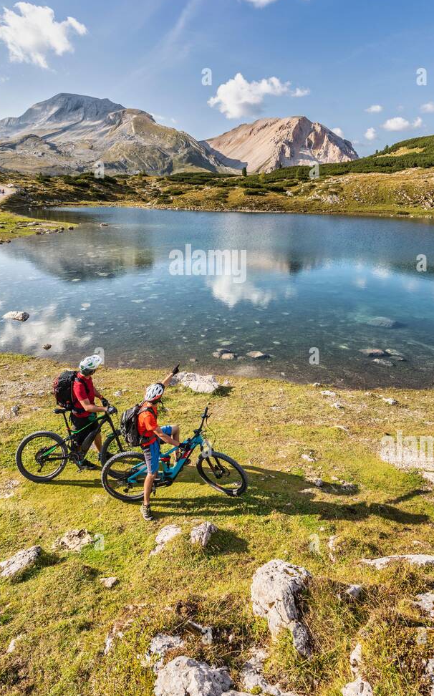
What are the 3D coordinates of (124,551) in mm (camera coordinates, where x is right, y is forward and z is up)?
(-2166, 9306, -4589)

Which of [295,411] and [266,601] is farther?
[295,411]

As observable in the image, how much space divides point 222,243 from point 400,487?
65527 millimetres

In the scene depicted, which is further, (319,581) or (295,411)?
(295,411)

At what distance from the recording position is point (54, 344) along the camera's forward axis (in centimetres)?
2543

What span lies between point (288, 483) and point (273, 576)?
4.67 meters

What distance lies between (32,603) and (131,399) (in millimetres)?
10339

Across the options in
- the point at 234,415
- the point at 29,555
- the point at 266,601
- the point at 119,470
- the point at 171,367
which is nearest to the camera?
the point at 266,601

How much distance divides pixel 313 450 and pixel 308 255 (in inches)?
2026

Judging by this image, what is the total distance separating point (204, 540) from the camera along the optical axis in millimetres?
9241

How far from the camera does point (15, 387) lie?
18.9 meters

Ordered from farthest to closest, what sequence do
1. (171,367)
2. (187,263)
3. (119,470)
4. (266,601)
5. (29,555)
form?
1. (187,263)
2. (171,367)
3. (119,470)
4. (29,555)
5. (266,601)

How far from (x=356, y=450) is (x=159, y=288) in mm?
29451

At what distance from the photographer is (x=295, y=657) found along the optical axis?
20.9 ft

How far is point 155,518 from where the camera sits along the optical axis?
34.9ft

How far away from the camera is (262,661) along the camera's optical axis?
6421 mm

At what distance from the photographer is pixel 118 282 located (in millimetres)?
41685

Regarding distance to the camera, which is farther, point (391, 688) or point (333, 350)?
point (333, 350)

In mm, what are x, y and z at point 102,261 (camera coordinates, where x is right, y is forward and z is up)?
(-16683, 52427, 12882)

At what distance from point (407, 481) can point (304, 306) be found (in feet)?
80.4

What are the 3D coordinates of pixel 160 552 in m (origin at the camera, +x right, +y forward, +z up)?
(-1.29, 9.13, -4.50)

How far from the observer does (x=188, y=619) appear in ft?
23.1

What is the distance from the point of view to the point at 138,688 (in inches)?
237
